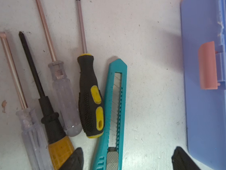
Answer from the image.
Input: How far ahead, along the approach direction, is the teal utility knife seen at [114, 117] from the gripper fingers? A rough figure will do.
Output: Moving straight along its axis, the tool tip reaches the level of the teal utility knife seen at [114, 117] after 3 in.
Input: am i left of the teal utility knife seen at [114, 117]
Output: Nope
